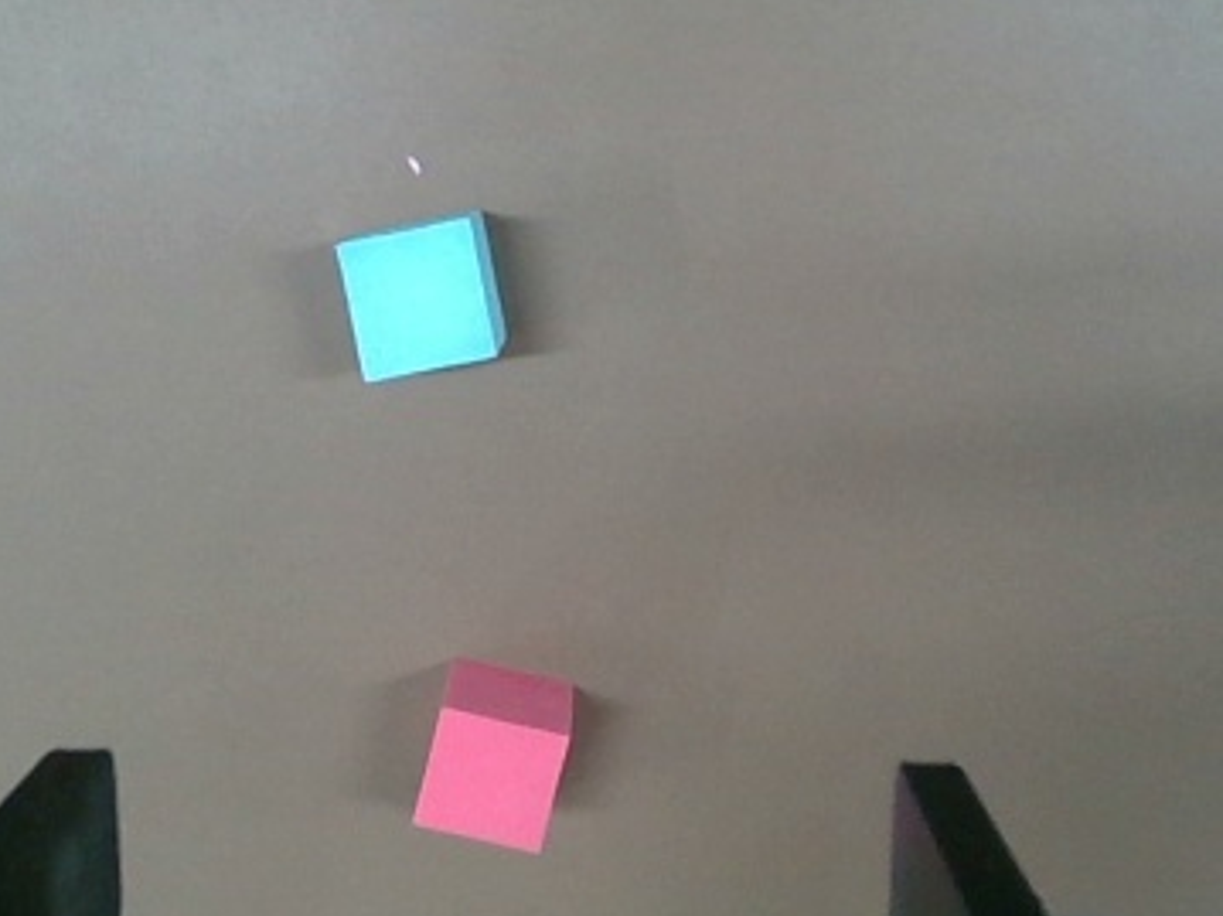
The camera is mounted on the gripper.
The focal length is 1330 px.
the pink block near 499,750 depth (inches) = 23.7
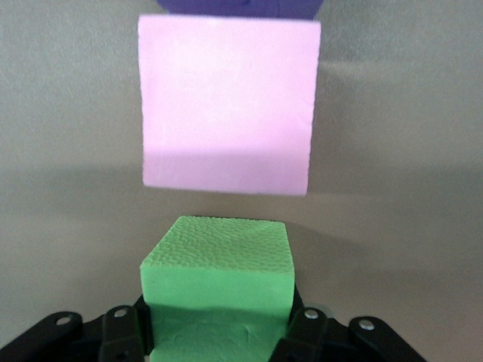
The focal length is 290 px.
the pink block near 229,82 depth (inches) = 3.8
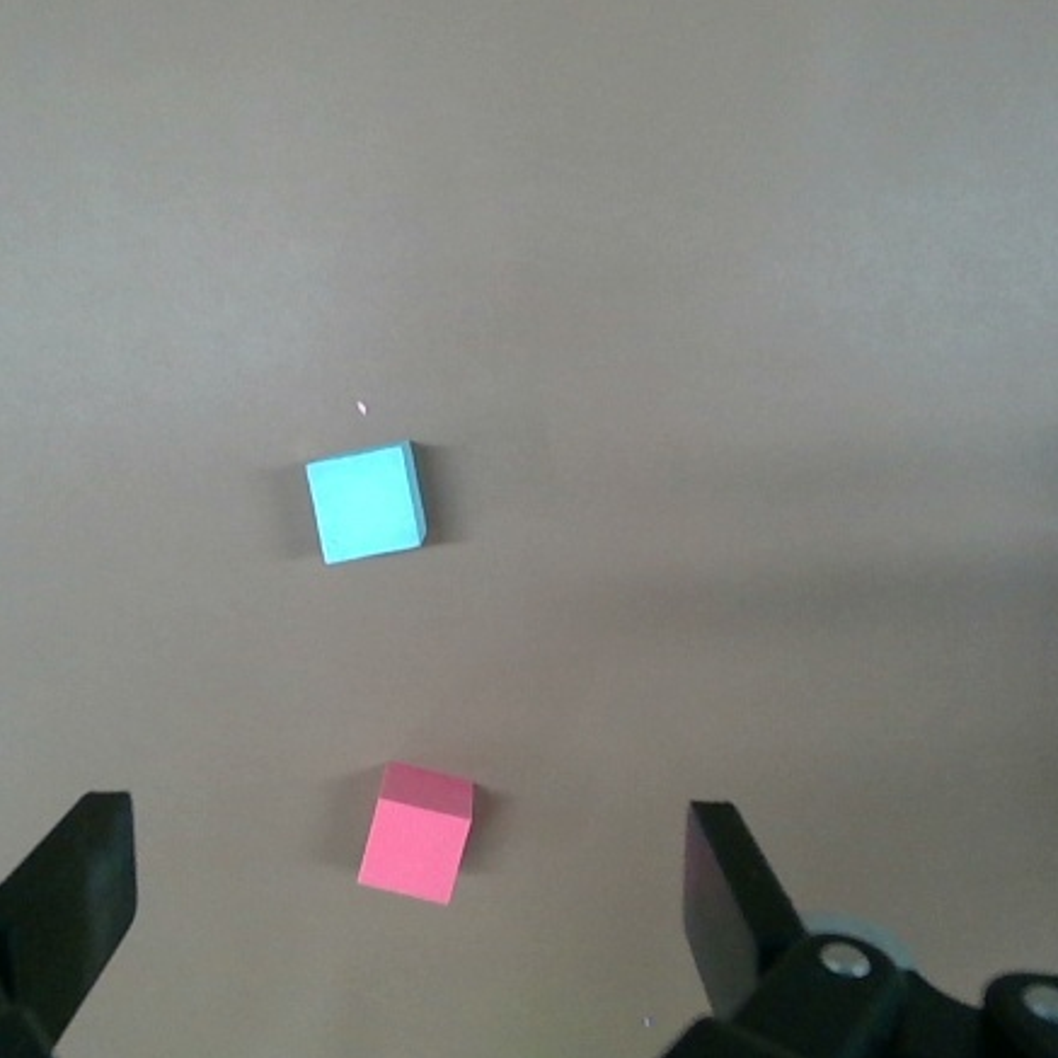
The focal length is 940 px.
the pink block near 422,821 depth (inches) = 23.3
